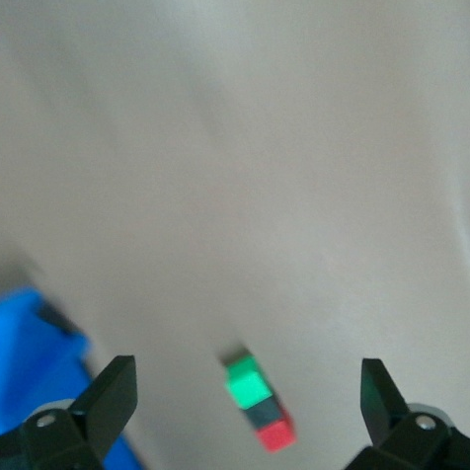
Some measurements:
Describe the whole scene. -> A plain, pale grey surface fills most of the view, with a small row of green, dark and red blocks near the bottom centre. Black gripper jaws reach in from the two lower corners. A blurry bright blue object sits at the lower left edge, partly behind one jaw.
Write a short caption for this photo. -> Small colourful blocks between gripper jaws
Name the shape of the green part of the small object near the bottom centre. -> Roughly a cube
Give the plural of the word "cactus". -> The plural of "cactus" is "cacti", though "cactuses" is also accepted.
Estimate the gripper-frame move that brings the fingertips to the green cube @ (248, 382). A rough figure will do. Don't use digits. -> Left by two centimetres; down by twelve centimetres; forward by twenty-five centimetres
